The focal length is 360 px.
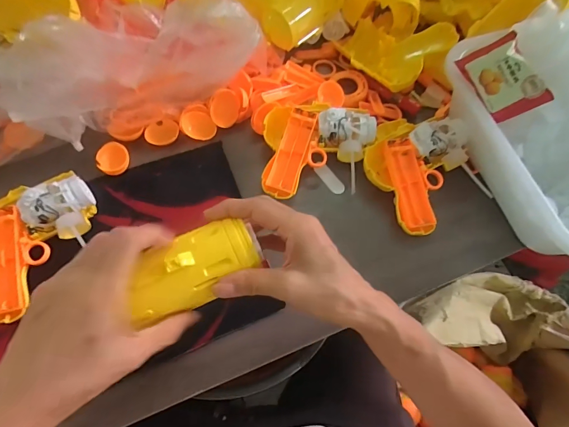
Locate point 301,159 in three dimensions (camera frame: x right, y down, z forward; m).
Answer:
(0.021, -0.065, 0.429)

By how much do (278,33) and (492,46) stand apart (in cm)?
25.1

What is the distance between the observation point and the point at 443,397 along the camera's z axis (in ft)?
0.940

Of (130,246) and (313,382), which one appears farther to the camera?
(313,382)

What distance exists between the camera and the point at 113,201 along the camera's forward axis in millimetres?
429

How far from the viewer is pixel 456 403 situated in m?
0.289

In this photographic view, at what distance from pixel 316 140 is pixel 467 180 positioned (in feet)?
0.625

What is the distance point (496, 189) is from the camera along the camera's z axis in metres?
0.427

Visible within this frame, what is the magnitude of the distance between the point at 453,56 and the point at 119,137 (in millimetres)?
412

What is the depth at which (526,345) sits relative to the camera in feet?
2.348

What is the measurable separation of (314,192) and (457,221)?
6.80 inches

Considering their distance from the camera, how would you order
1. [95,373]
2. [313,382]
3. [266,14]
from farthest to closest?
[313,382] > [266,14] > [95,373]

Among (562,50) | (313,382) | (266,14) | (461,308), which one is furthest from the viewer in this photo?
(461,308)

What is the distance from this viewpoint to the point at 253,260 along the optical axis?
0.894 feet

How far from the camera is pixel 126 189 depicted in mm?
440

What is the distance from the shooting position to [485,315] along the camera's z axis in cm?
75.1

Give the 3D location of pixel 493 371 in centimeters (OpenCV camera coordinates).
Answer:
(44.6, 33.7, 76.0)

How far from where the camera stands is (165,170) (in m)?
0.455

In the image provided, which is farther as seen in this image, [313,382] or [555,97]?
[313,382]

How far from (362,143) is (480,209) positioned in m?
0.161

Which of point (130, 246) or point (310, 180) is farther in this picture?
point (310, 180)

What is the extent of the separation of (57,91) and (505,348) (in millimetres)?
898

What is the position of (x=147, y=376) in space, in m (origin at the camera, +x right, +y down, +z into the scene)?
(-0.134, 0.159, 0.347)
